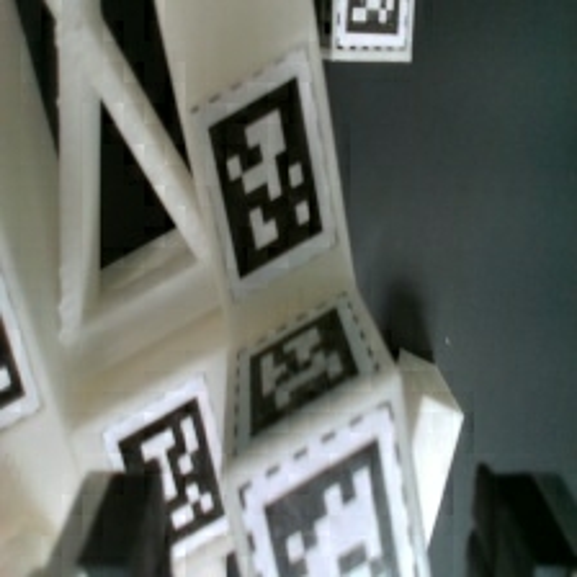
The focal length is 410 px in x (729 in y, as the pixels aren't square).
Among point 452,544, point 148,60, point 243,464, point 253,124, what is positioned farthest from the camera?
point 452,544

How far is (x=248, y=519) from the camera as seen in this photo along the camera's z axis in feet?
0.22

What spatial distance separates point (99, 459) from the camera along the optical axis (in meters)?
0.10

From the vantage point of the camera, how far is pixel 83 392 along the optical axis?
0.10m

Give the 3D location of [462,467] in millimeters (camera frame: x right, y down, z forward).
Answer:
(95, 58, 230)

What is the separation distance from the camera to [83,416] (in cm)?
9.8

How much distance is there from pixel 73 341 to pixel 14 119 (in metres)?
0.03

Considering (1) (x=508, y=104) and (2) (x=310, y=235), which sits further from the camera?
(1) (x=508, y=104)

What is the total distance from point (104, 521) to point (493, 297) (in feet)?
0.65

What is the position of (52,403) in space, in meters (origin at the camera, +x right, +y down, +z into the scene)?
(-0.057, 0.016, 0.097)

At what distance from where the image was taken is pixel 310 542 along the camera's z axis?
0.07m

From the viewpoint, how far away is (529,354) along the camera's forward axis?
220 millimetres

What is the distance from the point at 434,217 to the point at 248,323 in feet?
0.45

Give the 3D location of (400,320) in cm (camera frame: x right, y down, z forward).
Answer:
(5.6, 1.1, 21.0)

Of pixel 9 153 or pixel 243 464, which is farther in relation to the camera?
pixel 9 153

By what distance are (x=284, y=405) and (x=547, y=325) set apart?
0.660 feet

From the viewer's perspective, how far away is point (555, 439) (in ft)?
0.76

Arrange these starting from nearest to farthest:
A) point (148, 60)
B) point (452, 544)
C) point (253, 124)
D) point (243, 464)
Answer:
point (243, 464), point (253, 124), point (148, 60), point (452, 544)

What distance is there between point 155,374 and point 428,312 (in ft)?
0.50

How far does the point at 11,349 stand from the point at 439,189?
17.6cm

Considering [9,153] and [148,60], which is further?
[148,60]

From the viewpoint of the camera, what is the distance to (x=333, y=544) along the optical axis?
0.224 ft

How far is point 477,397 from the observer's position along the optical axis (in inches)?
8.76
